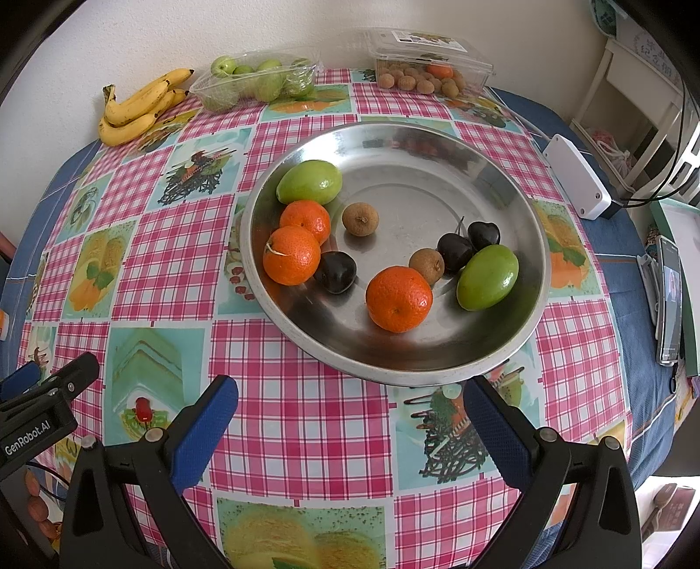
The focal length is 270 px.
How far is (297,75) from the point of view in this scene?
254 mm

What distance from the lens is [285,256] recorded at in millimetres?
153

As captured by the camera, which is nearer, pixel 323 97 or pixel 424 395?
pixel 424 395

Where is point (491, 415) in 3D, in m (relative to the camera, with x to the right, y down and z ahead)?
(0.051, 0.041, 0.080)

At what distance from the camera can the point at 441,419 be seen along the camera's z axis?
0.521 ft

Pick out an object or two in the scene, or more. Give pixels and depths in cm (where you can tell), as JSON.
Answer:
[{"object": "steel tray", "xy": [279, 302], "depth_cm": 16.0}, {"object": "phone", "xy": [669, 297]}]

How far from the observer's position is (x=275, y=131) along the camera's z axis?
266 millimetres

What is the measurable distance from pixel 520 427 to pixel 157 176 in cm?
40.4

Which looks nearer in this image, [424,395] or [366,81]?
[424,395]

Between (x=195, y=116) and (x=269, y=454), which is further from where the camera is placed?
(x=195, y=116)

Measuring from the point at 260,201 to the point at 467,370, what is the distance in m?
0.184

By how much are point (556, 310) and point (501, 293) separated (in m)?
0.084

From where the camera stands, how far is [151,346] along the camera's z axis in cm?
17.6

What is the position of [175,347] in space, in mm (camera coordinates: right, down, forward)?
(-135, 36, 177)

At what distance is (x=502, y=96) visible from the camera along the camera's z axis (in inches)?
13.28

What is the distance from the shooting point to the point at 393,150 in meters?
0.235

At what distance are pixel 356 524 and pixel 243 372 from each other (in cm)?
13.1

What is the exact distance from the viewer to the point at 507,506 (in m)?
0.128
